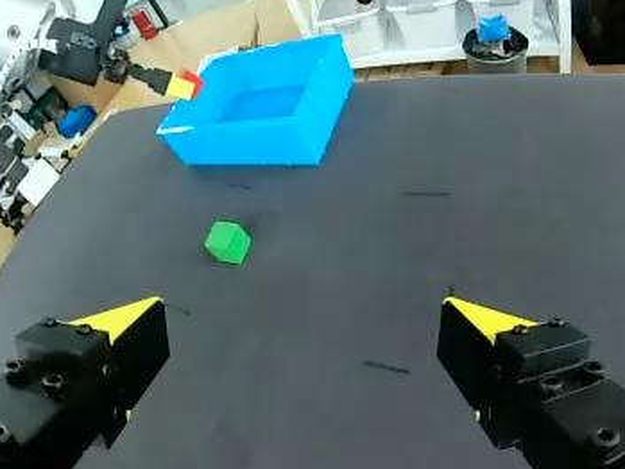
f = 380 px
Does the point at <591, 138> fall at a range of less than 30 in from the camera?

yes

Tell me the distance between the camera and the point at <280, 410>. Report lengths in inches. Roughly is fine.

11

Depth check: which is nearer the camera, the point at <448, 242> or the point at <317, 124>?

point at <448, 242>

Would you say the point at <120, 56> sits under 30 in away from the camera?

yes

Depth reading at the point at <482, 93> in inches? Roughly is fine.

15

